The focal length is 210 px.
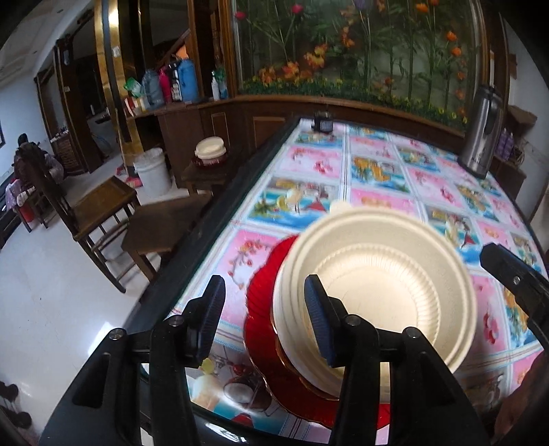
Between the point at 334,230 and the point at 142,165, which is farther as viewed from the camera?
the point at 142,165

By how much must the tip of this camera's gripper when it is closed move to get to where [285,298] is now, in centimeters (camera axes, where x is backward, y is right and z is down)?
(2.2, 1.2, 0.5)

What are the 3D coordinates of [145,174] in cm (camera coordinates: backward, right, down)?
(-158.5, -101.7, -42.9)

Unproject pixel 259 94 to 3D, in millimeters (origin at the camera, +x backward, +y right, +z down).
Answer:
(-1239, -31, -877)

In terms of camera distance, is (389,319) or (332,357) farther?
(389,319)

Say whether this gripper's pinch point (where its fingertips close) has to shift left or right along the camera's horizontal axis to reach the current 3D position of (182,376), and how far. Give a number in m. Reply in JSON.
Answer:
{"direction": "left", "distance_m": 0.026}

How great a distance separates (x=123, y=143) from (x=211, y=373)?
2.276 m

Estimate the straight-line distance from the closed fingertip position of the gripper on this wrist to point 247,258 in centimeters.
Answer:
11.7

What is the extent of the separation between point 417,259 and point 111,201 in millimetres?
1165

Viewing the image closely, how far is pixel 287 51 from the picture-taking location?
1005 millimetres

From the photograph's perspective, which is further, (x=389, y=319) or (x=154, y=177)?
(x=154, y=177)

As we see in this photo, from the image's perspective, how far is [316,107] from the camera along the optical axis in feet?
3.777

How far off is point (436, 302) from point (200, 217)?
1.002 ft

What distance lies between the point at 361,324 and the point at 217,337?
147mm

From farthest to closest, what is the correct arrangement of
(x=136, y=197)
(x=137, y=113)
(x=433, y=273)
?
1. (x=137, y=113)
2. (x=136, y=197)
3. (x=433, y=273)

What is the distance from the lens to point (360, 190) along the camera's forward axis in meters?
0.336

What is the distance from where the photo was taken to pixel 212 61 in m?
1.206

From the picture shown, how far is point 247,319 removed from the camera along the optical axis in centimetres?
14.2

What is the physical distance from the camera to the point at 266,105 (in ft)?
4.085

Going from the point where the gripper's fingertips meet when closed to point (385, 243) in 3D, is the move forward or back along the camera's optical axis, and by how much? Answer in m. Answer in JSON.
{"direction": "forward", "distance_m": 0.023}

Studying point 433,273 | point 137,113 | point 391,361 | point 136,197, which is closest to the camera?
point 391,361

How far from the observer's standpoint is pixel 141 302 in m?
0.197

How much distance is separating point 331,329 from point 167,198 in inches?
73.78

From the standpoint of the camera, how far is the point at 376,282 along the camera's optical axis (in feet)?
0.489

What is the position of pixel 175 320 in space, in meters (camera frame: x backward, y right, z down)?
(-0.074, -0.036, 0.039)

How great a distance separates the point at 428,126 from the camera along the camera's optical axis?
0.926 meters

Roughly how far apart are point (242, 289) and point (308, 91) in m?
1.352
